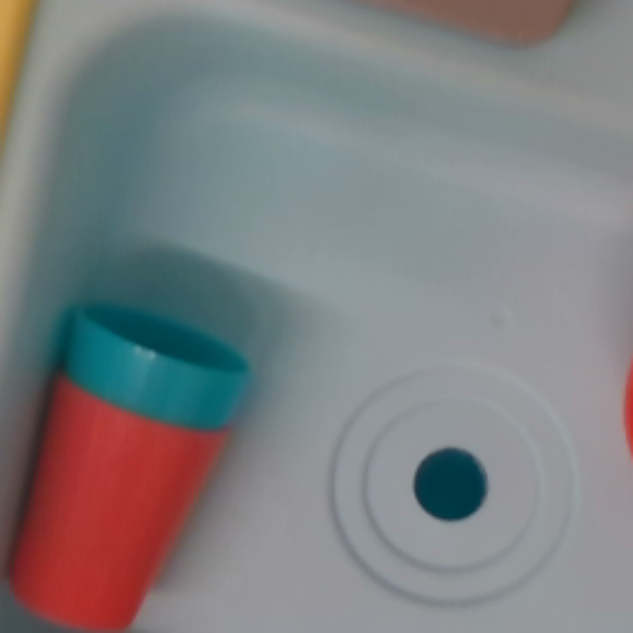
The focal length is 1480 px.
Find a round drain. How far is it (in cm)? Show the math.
Pixel: (454, 471)
Opposite edges: (335, 485), (576, 485)
Size in pixels = 576 - 335 = 241 px
Real size ~ 5.8 cm
Depth = focal length * real size / size in pixels = 1480 * 5.8 / 241 = 35.6 cm
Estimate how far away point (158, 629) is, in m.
0.367
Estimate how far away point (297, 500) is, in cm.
36.2
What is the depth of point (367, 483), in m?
0.360
